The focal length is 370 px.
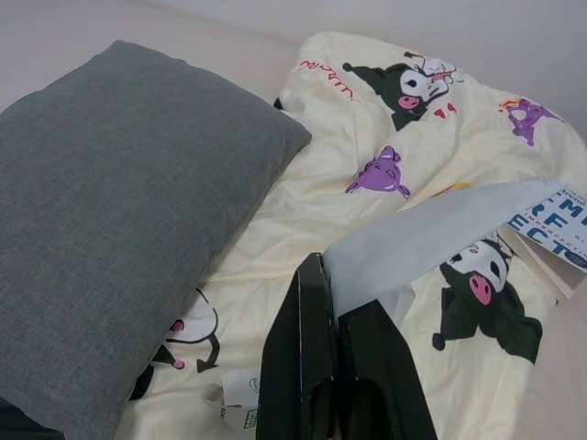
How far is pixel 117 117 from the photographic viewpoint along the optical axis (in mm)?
336

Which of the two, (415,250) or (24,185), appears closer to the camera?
(415,250)

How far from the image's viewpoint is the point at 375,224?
97 mm

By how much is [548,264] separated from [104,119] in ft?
1.93

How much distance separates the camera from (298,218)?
43.9 cm

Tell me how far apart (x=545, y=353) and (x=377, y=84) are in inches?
20.18

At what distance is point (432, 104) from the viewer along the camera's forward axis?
643 mm

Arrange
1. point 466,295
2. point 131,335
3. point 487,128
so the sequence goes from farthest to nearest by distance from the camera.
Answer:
point 487,128
point 466,295
point 131,335

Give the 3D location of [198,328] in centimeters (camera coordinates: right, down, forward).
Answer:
(-8.8, 10.3, 33.4)

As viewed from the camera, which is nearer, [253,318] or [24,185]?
[24,185]

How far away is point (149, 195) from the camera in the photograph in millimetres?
289

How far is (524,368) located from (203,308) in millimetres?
361

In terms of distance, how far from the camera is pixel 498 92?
2.388ft

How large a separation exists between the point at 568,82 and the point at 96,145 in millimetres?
946

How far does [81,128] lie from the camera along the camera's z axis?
0.32m

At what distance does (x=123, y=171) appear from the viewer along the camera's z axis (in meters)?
0.29

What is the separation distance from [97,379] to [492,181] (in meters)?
0.58

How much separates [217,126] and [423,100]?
45.9cm

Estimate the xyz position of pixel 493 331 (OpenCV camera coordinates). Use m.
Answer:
(0.232, 0.137, 0.431)

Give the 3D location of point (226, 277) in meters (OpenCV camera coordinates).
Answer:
(-0.072, 0.064, 0.381)

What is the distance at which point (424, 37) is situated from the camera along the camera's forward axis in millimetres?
791

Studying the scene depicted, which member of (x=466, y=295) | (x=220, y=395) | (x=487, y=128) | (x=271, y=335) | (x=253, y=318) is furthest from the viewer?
(x=487, y=128)
